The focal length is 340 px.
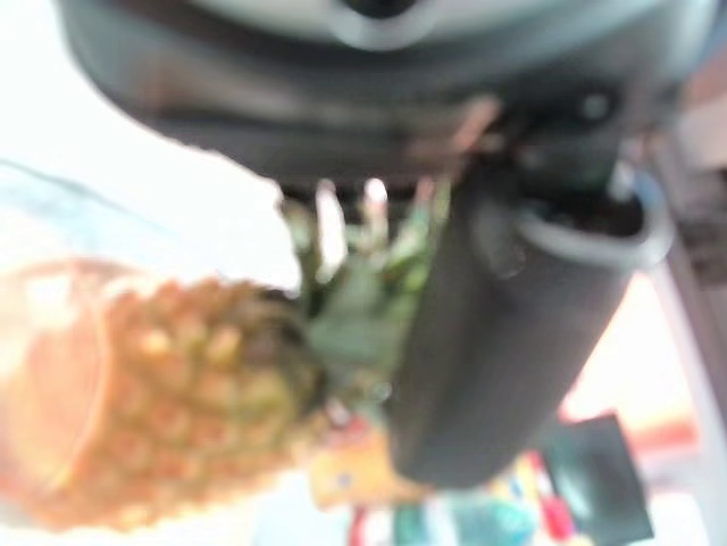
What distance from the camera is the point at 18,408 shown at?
9.7cm

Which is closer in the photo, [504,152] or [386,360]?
[504,152]

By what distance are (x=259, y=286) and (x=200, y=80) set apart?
0.254 feet

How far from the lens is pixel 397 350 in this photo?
0.111 m

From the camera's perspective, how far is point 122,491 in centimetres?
9.9

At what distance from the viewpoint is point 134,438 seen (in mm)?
97

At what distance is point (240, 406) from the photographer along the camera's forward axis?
10.1cm

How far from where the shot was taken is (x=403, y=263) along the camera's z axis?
11.4 cm

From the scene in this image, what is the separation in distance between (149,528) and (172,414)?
4.6cm

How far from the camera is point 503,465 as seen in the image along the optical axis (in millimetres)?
76

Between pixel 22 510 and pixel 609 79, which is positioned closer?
pixel 609 79

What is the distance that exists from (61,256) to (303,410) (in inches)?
4.08

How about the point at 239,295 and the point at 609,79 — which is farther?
the point at 239,295

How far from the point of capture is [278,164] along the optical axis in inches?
2.45

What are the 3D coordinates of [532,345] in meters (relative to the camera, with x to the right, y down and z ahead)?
(0.024, 0.009, 0.054)

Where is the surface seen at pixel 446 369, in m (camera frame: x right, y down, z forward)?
(0.013, 0.015, 0.064)

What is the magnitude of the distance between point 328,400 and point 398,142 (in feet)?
0.272

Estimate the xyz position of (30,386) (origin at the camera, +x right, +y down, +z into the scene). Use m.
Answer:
(-0.102, 0.029, 0.099)

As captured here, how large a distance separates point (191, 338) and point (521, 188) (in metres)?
0.097

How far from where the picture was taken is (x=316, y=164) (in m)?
0.062

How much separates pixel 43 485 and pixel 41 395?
0.085 ft
